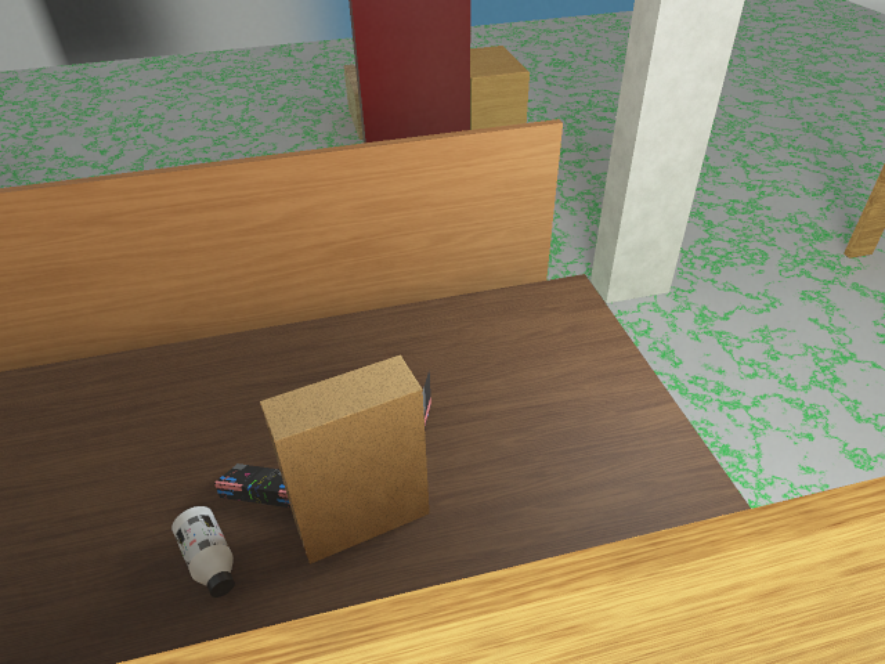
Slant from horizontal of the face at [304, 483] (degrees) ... 90
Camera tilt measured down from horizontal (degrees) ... 41
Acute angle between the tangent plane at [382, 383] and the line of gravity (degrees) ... 90
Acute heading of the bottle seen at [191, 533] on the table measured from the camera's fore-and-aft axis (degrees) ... 33
